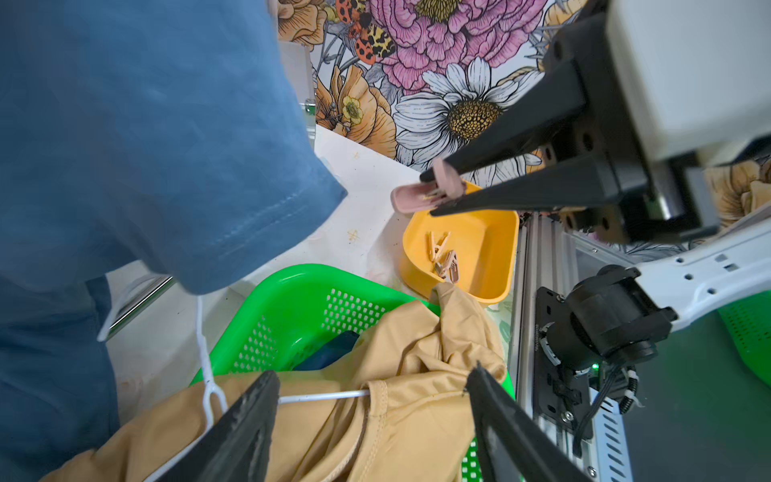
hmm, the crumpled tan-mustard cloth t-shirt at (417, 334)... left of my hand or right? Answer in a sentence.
To line up with the crumpled tan-mustard cloth t-shirt at (417, 334), the gripper must shift right.
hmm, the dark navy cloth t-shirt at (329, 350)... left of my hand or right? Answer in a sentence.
To line up with the dark navy cloth t-shirt at (329, 350), the gripper must shift left.
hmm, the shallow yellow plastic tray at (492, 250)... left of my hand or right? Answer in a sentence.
To line up with the shallow yellow plastic tray at (492, 250), the gripper must shift right.
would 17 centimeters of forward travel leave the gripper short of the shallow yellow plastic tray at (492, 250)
Yes.
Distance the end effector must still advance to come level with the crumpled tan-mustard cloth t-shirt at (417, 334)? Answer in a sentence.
Ignoring sideways offset, the crumpled tan-mustard cloth t-shirt at (417, 334) is ahead of the fingertips along the gripper's pointing direction by 12.5 centimeters.
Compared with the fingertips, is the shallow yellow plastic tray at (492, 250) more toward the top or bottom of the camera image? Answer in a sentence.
The shallow yellow plastic tray at (492, 250) is nearer the top of the camera image than the fingertips.
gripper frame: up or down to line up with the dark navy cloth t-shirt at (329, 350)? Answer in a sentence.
In gripper coordinates, pointing straight at the dark navy cloth t-shirt at (329, 350) requires the gripper to move down.
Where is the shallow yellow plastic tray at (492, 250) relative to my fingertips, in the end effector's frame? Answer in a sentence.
The hand-frame displacement from the fingertips to the shallow yellow plastic tray at (492, 250) is 20.7 centimeters right, 15.7 centimeters down and 35.8 centimeters forward.
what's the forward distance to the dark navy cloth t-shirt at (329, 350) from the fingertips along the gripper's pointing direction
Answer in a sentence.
In the pointing direction, the distance still to close between the jaws and the dark navy cloth t-shirt at (329, 350) is 14.7 centimeters.
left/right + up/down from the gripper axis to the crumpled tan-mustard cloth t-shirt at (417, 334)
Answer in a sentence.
The alignment correction needed for the crumpled tan-mustard cloth t-shirt at (417, 334) in the gripper's frame is 3.7 centimeters right and 10.7 centimeters down.
